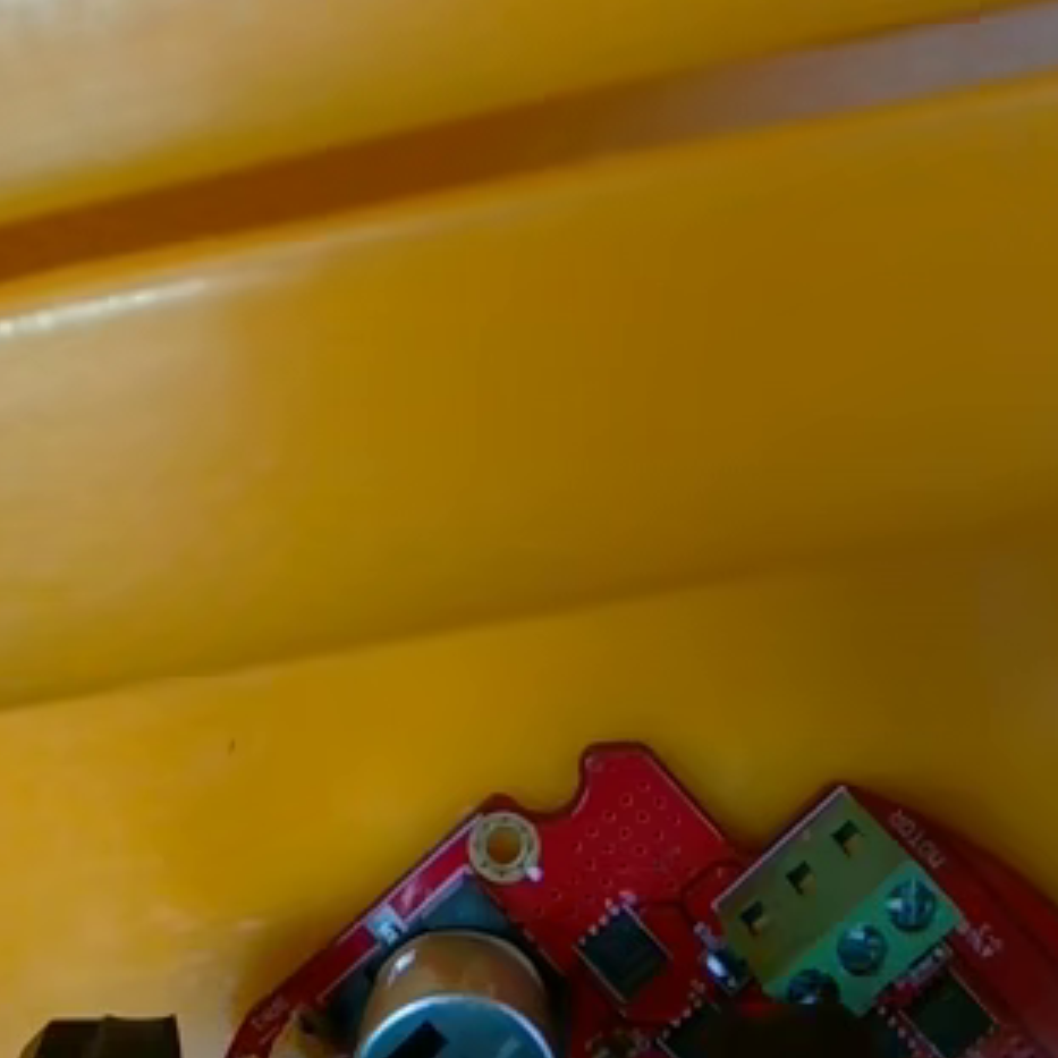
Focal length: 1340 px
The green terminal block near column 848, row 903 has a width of 1.7 centimeters.
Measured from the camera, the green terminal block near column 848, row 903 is 11.1 centimeters away.
